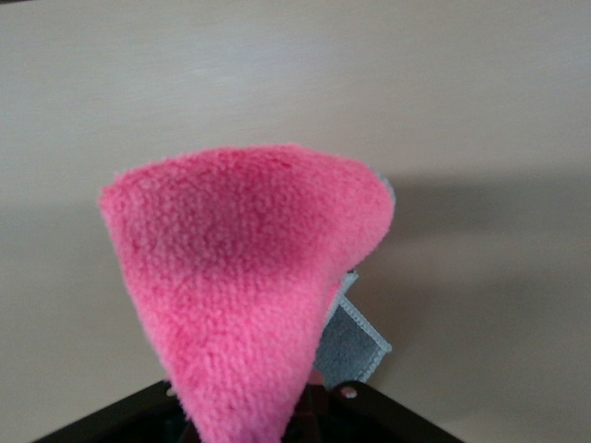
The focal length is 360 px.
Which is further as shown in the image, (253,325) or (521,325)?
(521,325)

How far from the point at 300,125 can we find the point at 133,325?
0.504 ft

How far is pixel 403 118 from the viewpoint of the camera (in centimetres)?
17.2

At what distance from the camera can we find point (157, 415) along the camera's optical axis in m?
0.100

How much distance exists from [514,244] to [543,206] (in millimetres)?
23

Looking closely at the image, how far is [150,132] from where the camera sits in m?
0.186

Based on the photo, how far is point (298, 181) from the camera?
9.2cm

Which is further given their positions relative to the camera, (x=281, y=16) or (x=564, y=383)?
(x=564, y=383)

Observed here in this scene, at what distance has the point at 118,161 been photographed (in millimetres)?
191

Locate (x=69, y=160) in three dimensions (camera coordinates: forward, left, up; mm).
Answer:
(194, 125, 34)

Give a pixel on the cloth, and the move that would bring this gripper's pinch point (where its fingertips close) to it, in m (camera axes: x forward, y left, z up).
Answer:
(245, 277), offset (-0.077, 0.002, 0.047)

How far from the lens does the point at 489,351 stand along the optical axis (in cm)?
19.4

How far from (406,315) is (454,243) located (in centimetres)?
4.7

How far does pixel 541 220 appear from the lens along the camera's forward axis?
0.577ft

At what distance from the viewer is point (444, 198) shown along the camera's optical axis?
0.585ft

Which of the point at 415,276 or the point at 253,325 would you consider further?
the point at 415,276

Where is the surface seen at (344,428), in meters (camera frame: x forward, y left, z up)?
(0.105, -0.014, -0.061)
